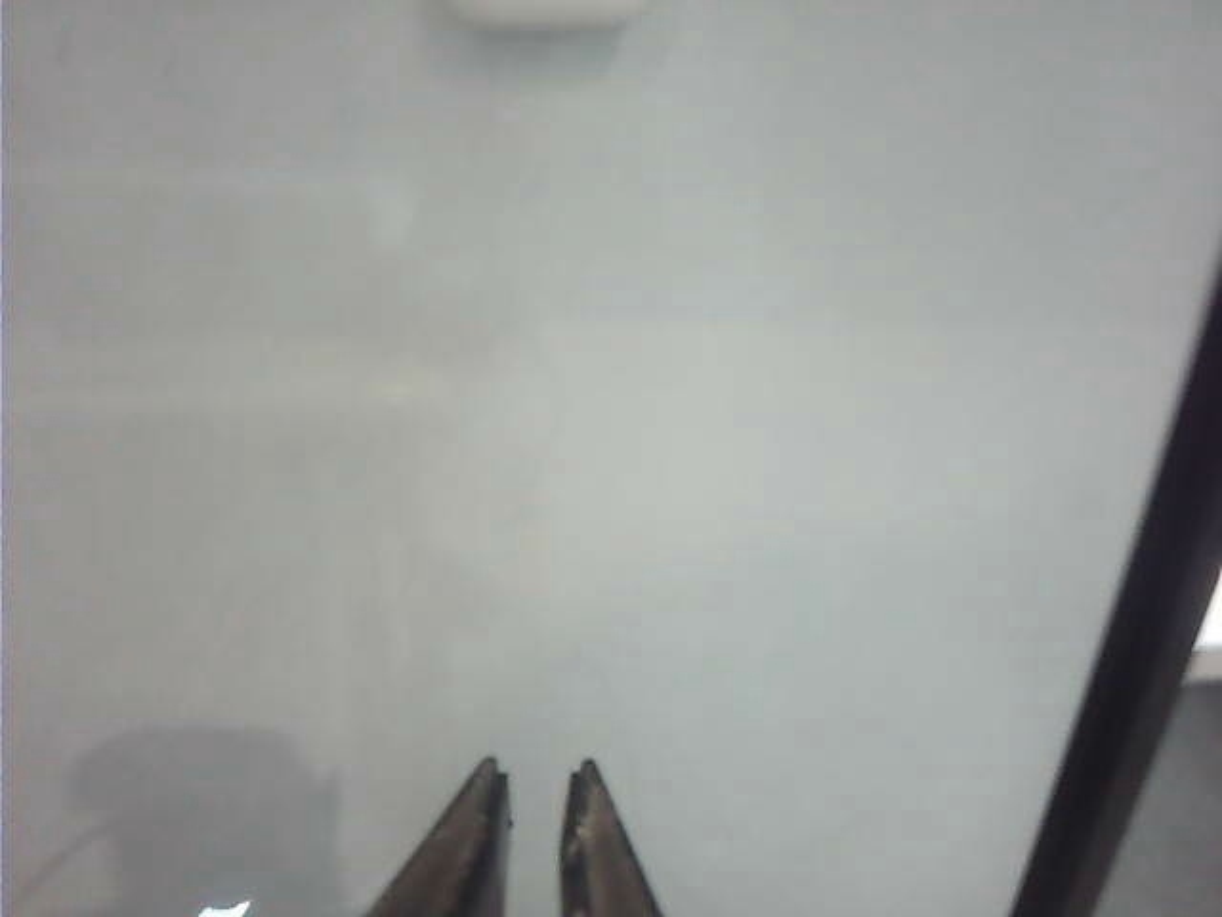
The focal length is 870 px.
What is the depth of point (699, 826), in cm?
44.3
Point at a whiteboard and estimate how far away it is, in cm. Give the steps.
Location: (726, 423)
Opposite edges: (14, 458), (1156, 458)
Size in pixels = 1156 − 14 = 1142 px
Physical size ≈ 46.2 cm
Depth = focal length × physical size ÷ size in pixels = 870 × 46.2 ÷ 1142 = 35.2 cm
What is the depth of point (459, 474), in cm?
33.4
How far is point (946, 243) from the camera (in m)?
0.332
